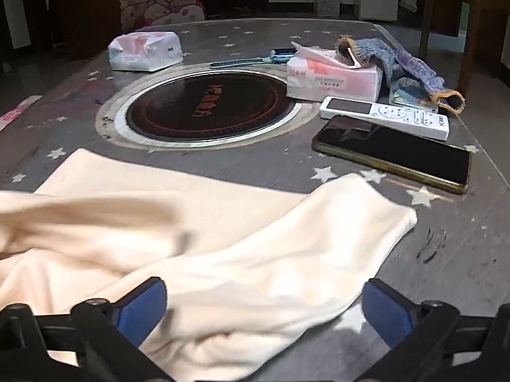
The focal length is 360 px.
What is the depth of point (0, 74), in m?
3.333
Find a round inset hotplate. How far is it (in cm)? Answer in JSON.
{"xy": [180, 107], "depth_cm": 48.1}
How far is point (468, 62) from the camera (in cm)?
185.5
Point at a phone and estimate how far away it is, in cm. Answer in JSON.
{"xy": [384, 149], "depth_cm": 34.9}
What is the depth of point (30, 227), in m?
0.213
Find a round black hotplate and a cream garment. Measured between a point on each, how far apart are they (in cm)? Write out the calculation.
Round black hotplate: pixel (219, 104), depth ≈ 48.1 cm
Cream garment: pixel (254, 265), depth ≈ 24.0 cm
Offset in the image plane ≈ 17.8 cm
Depth offset = 48.1 - 24.0 = 24.1 cm
Total distance = sqrt(offset in the image plane^2 + depth offset^2) = sqrt(17.8^2 + 24.1^2) = 30.0 cm
